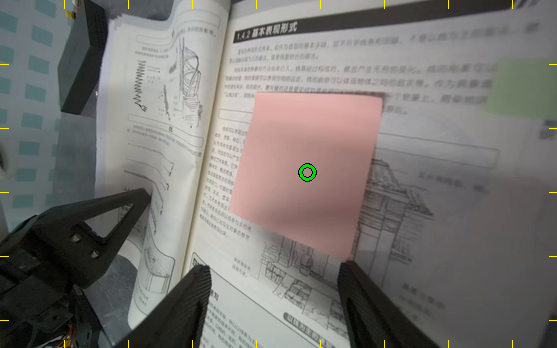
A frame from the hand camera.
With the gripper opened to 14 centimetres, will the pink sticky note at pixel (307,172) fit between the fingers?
yes
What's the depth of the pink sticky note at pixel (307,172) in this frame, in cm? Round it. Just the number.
11
